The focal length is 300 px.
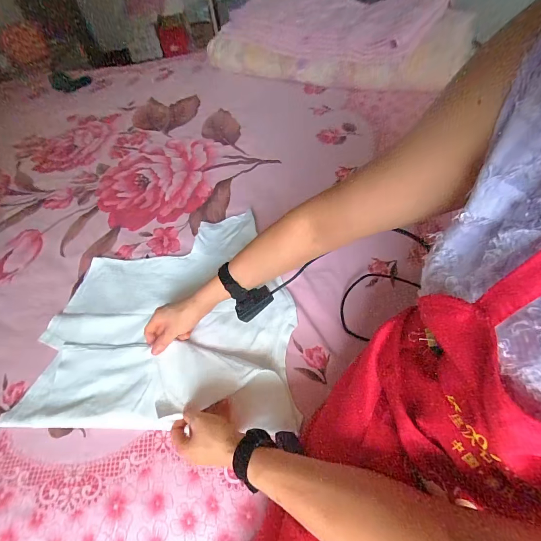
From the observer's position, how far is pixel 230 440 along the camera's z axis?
1.224 feet

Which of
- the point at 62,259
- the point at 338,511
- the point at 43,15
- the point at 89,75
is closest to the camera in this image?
the point at 338,511

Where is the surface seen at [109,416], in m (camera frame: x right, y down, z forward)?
(-0.271, 0.243, 0.489)

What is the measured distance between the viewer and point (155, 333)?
549mm

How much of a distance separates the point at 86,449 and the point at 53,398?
0.128 meters

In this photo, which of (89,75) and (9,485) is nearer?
(9,485)

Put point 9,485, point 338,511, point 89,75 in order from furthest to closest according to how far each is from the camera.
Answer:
1. point 89,75
2. point 9,485
3. point 338,511

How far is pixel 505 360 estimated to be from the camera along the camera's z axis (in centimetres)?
20.1

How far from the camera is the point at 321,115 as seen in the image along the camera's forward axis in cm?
108.3

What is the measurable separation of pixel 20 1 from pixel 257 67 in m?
0.844

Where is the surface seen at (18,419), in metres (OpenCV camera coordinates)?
(-0.432, 0.255, 0.497)

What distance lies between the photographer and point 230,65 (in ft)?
4.249

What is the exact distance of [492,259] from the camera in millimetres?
211

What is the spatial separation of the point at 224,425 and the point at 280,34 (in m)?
1.267

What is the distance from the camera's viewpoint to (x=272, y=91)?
1.172 m

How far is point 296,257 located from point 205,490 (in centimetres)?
36.9

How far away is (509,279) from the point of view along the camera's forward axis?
18.9 cm

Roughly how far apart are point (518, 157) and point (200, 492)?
1.744 feet

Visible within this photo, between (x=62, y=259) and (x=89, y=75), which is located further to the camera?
(x=89, y=75)

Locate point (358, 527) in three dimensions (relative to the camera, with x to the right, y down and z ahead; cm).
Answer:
(8.0, 23.7, 27.1)

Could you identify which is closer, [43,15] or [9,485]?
[9,485]

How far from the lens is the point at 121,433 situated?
18.71 inches

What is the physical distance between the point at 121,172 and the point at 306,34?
85.3cm
